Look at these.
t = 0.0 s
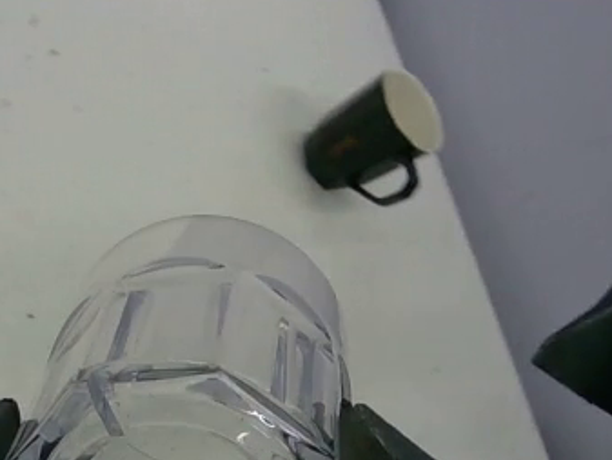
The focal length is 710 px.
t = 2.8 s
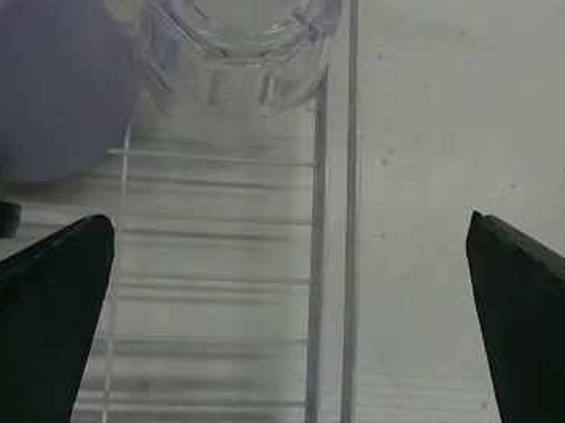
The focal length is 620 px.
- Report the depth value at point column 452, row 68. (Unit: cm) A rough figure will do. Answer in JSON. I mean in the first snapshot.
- {"estimate_cm": 97}
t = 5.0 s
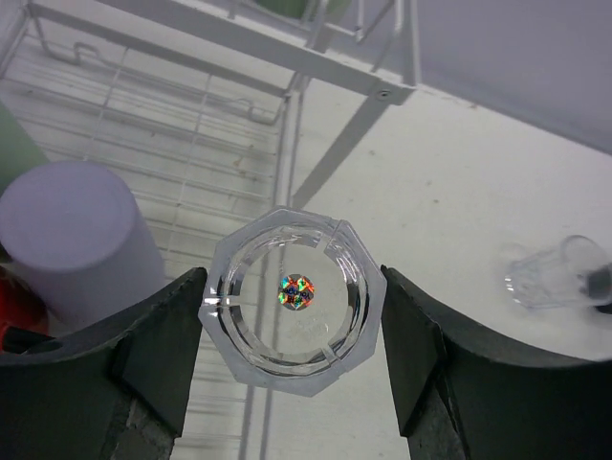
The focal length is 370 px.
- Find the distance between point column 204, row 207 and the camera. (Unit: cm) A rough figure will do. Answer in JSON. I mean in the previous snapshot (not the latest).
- {"estimate_cm": 32}
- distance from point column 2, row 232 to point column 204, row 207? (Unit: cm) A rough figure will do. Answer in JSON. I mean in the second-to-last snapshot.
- {"estimate_cm": 11}
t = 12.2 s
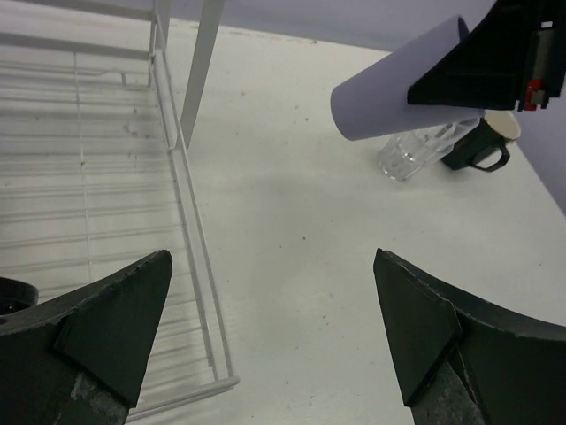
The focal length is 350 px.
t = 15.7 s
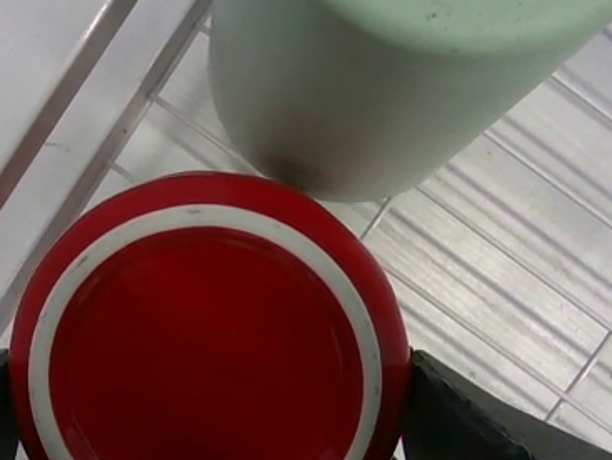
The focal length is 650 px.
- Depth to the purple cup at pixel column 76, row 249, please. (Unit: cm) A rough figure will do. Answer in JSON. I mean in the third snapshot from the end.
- {"estimate_cm": 18}
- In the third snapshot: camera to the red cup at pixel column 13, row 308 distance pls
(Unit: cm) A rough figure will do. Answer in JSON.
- {"estimate_cm": 21}
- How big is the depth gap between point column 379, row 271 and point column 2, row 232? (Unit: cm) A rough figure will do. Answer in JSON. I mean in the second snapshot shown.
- {"estimate_cm": 9}
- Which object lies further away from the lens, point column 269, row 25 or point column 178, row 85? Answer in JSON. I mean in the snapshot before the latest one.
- {"estimate": "point column 269, row 25"}
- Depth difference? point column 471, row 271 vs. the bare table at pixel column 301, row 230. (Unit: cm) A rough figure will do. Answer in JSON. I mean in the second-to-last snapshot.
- {"estimate_cm": 8}
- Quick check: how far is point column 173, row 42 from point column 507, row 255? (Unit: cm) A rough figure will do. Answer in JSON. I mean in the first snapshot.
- {"estimate_cm": 51}
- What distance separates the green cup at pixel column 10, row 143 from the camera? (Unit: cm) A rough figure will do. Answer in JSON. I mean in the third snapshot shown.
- {"estimate_cm": 20}
